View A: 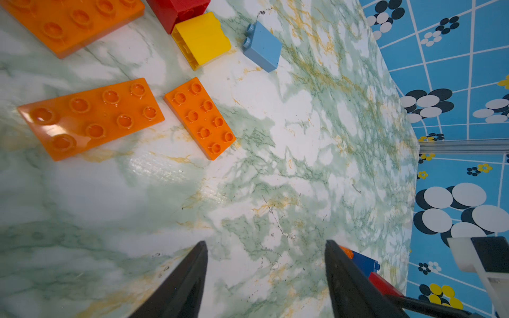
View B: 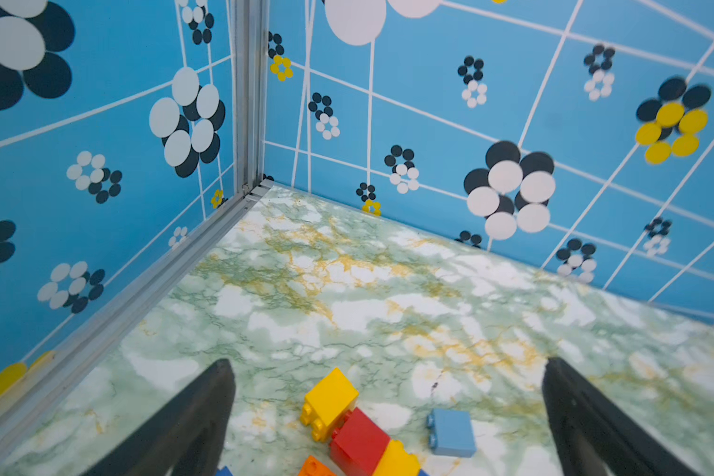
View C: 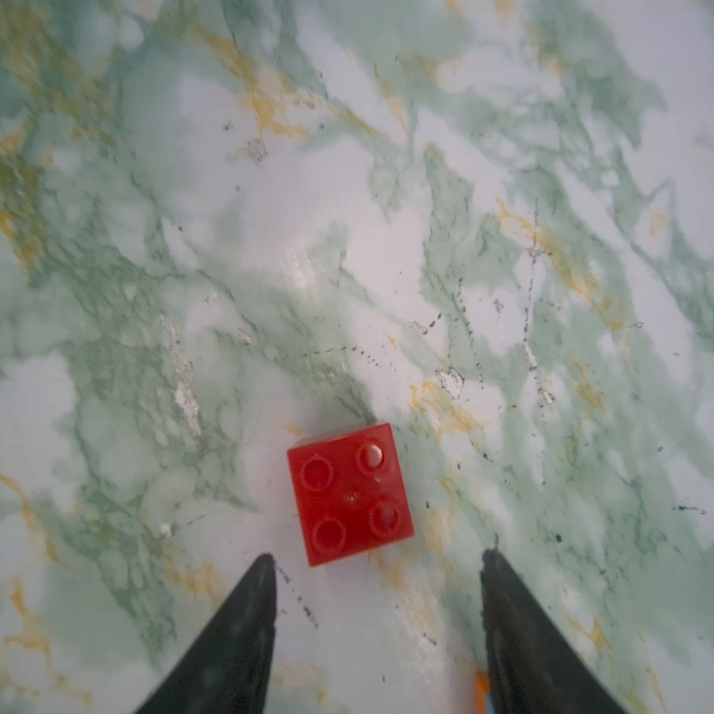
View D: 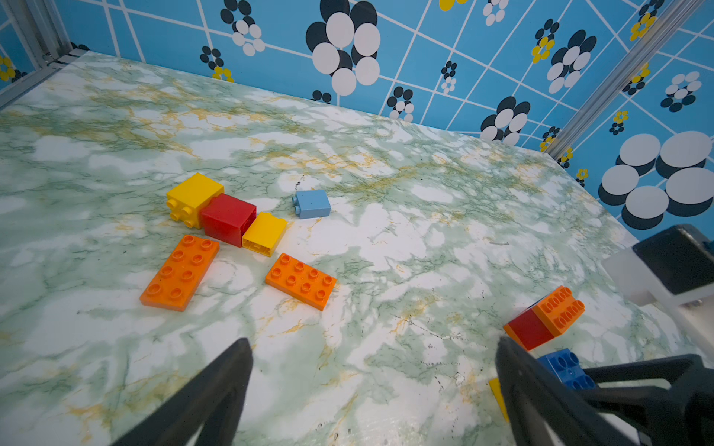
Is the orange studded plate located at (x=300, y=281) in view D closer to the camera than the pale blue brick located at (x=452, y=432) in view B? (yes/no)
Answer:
yes
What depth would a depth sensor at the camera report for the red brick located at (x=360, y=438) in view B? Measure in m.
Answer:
0.266
